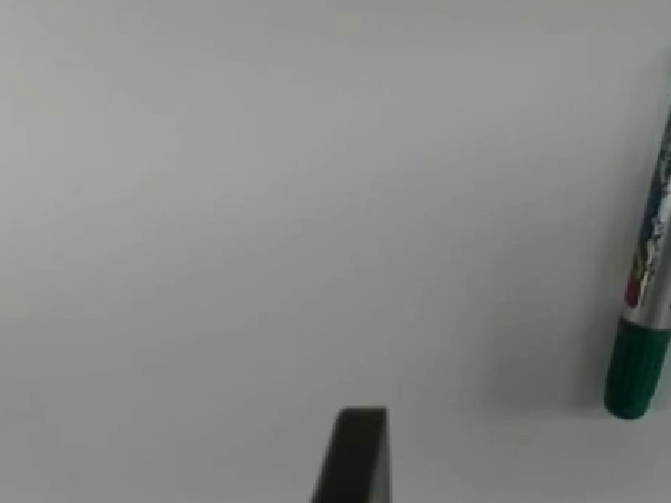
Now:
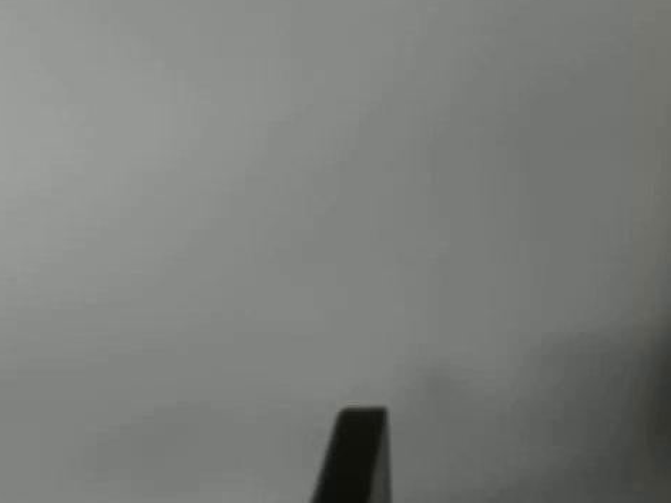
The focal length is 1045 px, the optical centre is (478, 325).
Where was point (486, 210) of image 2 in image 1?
[513, 107]
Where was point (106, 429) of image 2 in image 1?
[270, 237]
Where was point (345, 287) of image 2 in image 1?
[425, 151]
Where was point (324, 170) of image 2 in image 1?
[418, 78]
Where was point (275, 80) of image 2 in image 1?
[393, 22]
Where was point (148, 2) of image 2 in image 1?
out of view
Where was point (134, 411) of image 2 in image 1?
[289, 225]
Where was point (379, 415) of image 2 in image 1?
on the gripper
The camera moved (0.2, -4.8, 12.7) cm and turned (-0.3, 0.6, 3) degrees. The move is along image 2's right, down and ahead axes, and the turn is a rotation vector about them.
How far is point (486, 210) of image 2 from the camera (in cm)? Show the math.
In image 1: (513, 107)
Lens distortion: small
With the camera's turn undone = (513, 107) rotated by (0.3, -0.6, -3) degrees = (490, 100)
Disparity in y = 100 - 210 = -110 px
Pixels from centre = 100 - 325 = -225 px
Depth = (focal length · move down - pixels from centre · move ahead) / disparity = (1045 · (-4.8) - (-225) · 12.7) / (-110) = (-5016 - (-2857.5)) / (-110) = -2158.5 / (-110) = 19.6 cm
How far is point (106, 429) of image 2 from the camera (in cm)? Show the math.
In image 1: (270, 237)
Lens distortion: small
With the camera's turn undone = (270, 237) rotated by (0.3, -0.6, -3) degrees = (254, 243)
Disparity in y = 243 - 429 = -186 px
Pixels from centre = 243 - 325 = -82 px
Depth = (focal length · move down - pixels from centre · move ahead) / disparity = (1045 · (-4.8) - (-82) · 12.7) / (-186) = (-5016 - (-1041.4)) / (-186) = -3974.6 / (-186) = 21.4 cm
